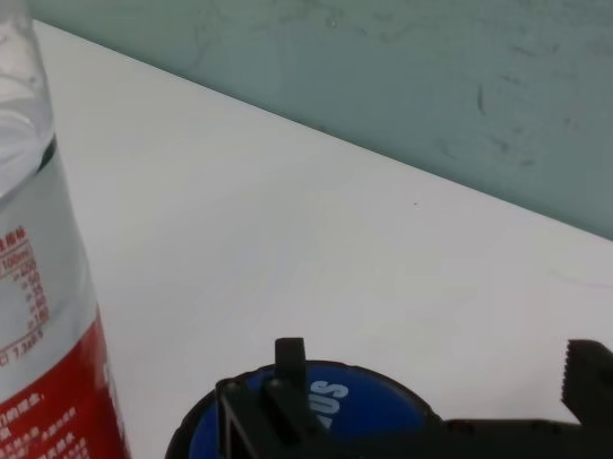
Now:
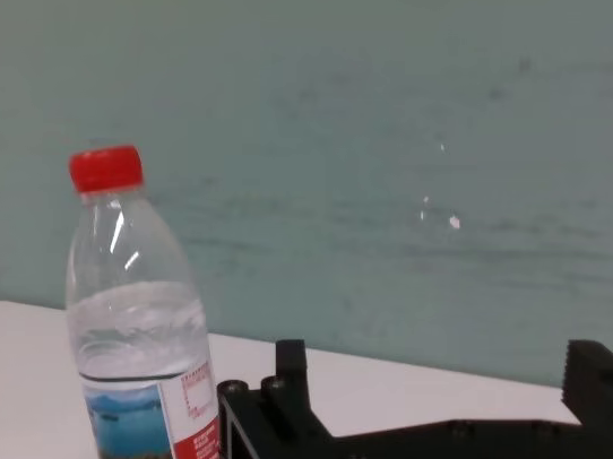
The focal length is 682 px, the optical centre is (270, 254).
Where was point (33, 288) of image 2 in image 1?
[66, 3]
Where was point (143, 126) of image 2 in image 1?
out of view
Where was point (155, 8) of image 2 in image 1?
out of view
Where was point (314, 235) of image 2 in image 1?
out of view
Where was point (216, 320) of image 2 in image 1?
[278, 86]
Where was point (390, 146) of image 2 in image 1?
out of view
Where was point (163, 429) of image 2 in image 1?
out of view
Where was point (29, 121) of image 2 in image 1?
out of view
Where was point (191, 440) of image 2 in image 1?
out of view
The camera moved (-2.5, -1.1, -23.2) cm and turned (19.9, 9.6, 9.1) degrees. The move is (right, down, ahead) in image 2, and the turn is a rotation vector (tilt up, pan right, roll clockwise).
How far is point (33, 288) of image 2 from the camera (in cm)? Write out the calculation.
Same point in image 1: (66, 3)
Lens distortion: small
Corrected for the turn = (66, 3) rotated by (-19.9, -9.6, -9.1) degrees = (-71, 286)
Disparity in x = -71 - 33 = -104 px
Pixels from centre = -71 - 270 = -341 px
Depth = (focal length · move right - pixels from centre · move ahead) / disparity = (682 · (-2.5) - (-341) · (-23.2)) / (-104) = (-1705 - 7911.2) / (-104) = -9616.2 / (-104) = 92.5 cm
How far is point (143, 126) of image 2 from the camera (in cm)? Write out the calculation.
Same point in image 1: out of view, so can't triangulate
Depth by eye ≈ 70.1 cm
